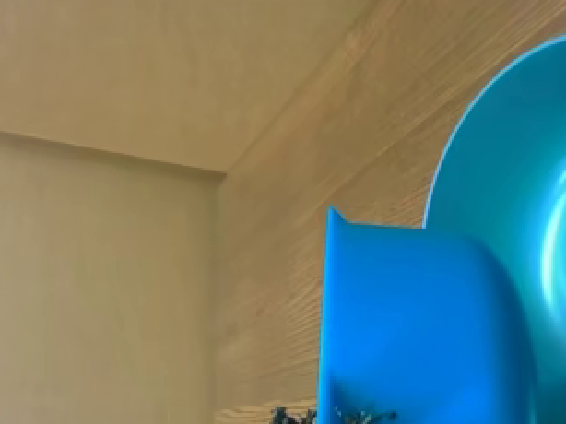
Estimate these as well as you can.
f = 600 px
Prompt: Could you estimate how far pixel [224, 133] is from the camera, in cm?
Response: 85.6 cm.

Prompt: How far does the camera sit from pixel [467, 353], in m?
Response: 0.102 m.

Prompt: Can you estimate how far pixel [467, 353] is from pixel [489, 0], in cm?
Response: 39.1 cm.

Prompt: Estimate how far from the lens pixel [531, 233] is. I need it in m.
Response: 0.295 m.

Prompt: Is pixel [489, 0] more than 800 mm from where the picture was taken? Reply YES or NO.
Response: NO.

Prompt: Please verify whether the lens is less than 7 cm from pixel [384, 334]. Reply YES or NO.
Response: NO.

